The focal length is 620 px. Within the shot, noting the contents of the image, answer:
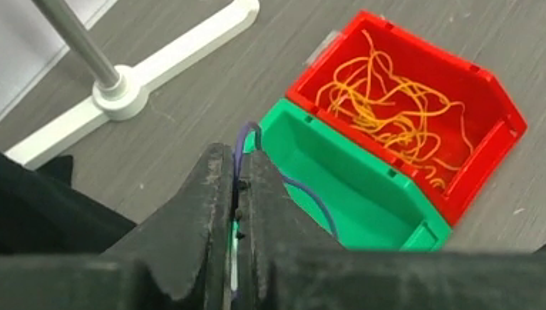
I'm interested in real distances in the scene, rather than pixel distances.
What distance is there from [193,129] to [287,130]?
132mm

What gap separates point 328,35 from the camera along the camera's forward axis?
68.3cm

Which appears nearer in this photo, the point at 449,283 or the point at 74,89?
the point at 449,283

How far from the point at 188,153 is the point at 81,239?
0.339 m

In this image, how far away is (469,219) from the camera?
56.8cm

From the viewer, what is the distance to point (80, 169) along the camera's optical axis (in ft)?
2.194

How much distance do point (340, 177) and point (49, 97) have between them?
0.366 metres

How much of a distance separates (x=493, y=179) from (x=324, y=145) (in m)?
0.161

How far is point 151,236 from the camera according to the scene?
9.2 centimetres

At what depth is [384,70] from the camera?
1.964ft

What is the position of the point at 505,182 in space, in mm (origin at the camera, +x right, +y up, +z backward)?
(210, -23, -575)

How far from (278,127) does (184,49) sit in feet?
0.614

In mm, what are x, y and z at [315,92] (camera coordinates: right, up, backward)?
(39, 59, -575)

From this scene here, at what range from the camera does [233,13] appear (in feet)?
2.284

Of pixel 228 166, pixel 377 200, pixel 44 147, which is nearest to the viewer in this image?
pixel 228 166

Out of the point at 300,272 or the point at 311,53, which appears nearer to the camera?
the point at 300,272

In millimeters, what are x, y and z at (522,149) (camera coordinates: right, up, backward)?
(231, 7, -586)

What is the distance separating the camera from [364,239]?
1.889 ft

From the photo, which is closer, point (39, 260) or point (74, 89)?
point (39, 260)

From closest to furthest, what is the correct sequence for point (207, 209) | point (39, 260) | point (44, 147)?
point (39, 260)
point (207, 209)
point (44, 147)

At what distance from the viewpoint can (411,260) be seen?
0.120ft

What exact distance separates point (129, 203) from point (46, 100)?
186 mm

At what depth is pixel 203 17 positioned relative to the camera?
2.392 ft
